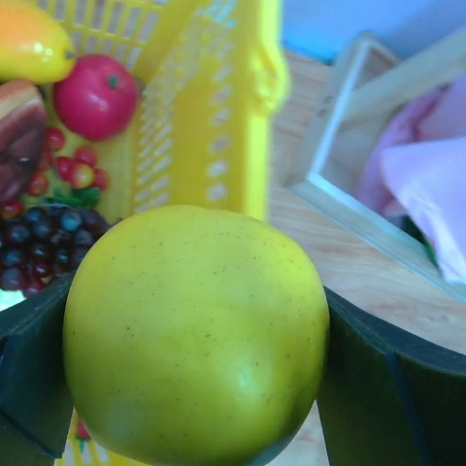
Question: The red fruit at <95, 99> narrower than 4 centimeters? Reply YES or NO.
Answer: NO

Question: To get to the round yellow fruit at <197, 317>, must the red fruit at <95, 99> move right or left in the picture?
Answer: right

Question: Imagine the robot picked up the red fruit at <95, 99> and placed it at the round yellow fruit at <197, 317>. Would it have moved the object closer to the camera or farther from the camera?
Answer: closer

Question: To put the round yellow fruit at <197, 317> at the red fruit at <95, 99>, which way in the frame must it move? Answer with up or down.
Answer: up

